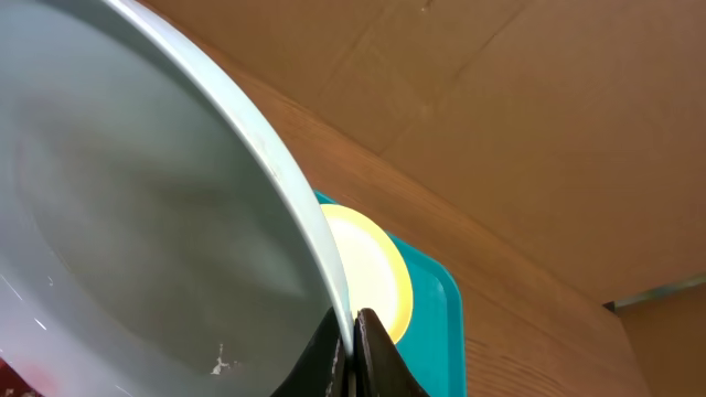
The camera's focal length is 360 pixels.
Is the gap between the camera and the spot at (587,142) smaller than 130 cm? yes
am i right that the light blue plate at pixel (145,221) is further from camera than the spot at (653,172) no
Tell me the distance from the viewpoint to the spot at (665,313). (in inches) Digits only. 30.0
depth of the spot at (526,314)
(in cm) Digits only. 62.0
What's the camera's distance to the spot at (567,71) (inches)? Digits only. 19.7
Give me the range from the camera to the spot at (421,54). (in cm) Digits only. 51.2
